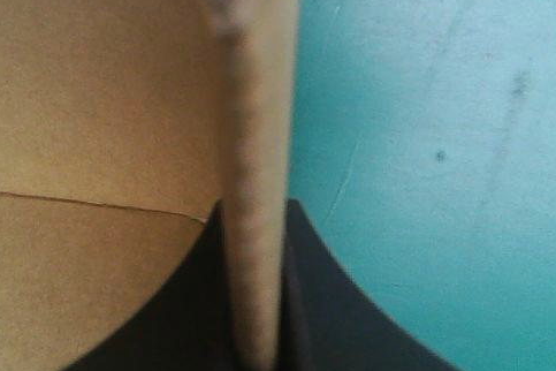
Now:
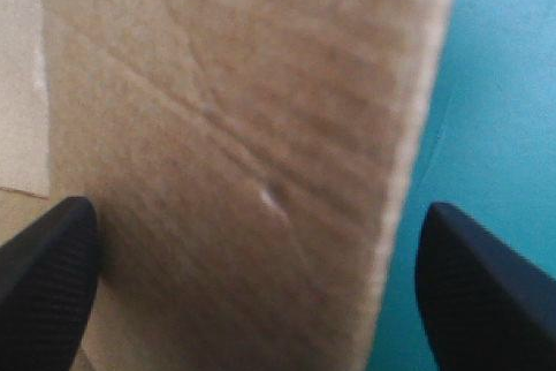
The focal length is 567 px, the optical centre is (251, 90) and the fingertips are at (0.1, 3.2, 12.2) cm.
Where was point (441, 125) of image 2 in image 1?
[348, 167]
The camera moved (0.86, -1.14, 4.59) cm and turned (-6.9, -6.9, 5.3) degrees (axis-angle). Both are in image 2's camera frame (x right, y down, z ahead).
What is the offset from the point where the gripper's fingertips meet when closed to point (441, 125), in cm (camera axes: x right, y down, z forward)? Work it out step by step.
Same point in image 1: (348, 167)
Lens distortion: small
With the camera's turn undone = (348, 167) rotated by (6.9, 6.9, -5.3) degrees = (423, 87)
Disparity in y = 87 - 125 = -38 px
Pixels from centre = 87 - 90 = -3 px
Depth = (focal length * move down - pixels from centre * move ahead) / disparity = (567 * (-1.14) - (-3) * 4.59) / (-38) = (-646.38 - (-13.77)) / (-38) = -632.61 / (-38) = 16.6 cm
Right of the camera = (x - centre x) * depth / focal length = (441 - 251) * 16.6 / 567 = 5.6 cm
Down from the camera = (y - centre y) * depth / focal length = (125 - 90) * 16.6 / 567 = 1.0 cm
Offset = (right, down, depth) - fingertips = (5.6, 1.0, 16.6) - (0.1, 3.2, 12.2) = (5.5, -2.2, 4.4) cm
Between the fingers? no
